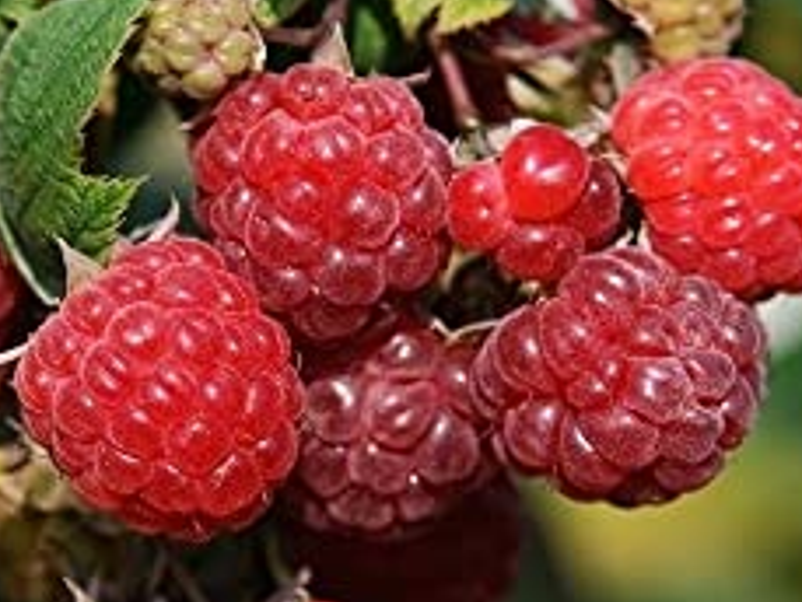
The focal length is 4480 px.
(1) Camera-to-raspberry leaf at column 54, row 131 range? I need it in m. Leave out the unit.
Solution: 0.321
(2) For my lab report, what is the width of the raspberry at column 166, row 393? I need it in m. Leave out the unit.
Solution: 0.020
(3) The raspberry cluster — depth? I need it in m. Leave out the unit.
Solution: 0.313
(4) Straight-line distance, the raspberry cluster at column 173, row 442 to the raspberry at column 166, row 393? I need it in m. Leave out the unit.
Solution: 0.004
